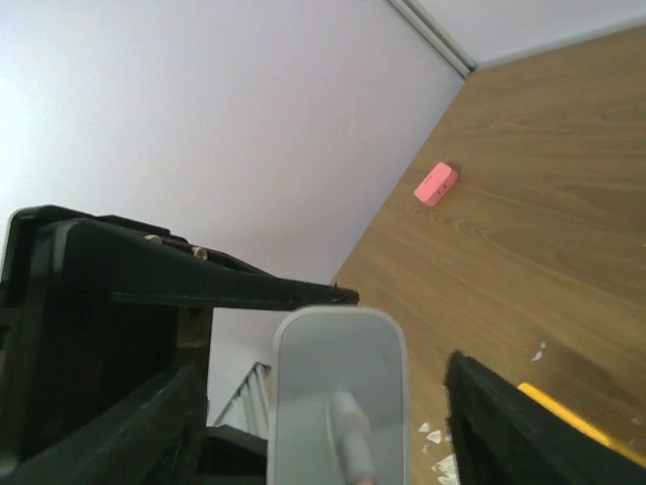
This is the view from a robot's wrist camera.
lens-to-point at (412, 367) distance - 45.3 centimetres
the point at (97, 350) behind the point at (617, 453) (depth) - 6.4 centimetres
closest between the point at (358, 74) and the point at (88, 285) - The point at (88, 285)
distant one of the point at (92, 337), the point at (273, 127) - The point at (273, 127)
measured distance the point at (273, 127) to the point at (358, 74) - 18.8 centimetres
